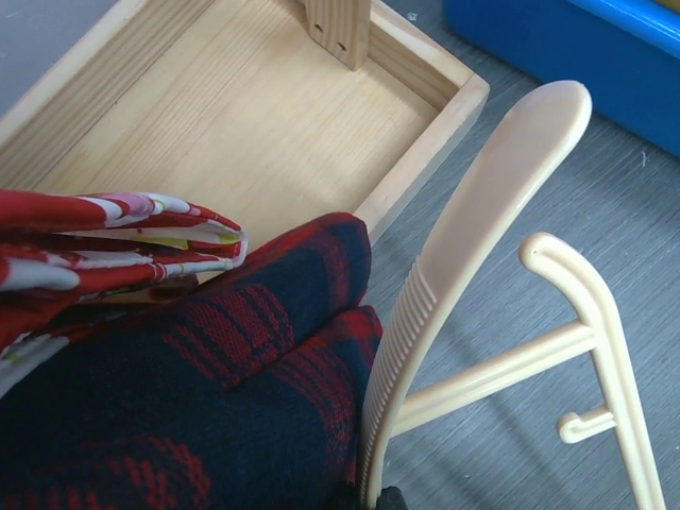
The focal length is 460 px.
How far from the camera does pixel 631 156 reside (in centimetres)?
30.0

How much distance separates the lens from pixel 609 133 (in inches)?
11.73

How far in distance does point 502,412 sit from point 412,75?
25.1 cm

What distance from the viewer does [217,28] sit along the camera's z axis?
0.985 ft

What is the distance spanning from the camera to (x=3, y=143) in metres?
0.294

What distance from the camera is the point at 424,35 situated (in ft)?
0.894

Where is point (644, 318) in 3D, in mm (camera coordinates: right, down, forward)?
(224, 46, 320)

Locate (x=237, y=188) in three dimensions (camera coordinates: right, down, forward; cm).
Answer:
(-6.9, -4.5, 31.6)

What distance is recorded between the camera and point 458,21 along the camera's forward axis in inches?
11.29

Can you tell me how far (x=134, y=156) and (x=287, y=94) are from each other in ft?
0.367

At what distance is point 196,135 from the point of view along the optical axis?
1.028 feet

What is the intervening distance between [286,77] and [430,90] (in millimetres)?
94

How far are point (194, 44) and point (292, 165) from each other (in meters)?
0.099

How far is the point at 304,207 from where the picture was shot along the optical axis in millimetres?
315

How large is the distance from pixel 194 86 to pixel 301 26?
0.080 m

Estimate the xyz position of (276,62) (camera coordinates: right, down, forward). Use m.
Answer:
(-0.040, -0.125, 0.302)

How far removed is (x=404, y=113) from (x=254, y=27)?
11.1 centimetres

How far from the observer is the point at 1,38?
0.310 meters
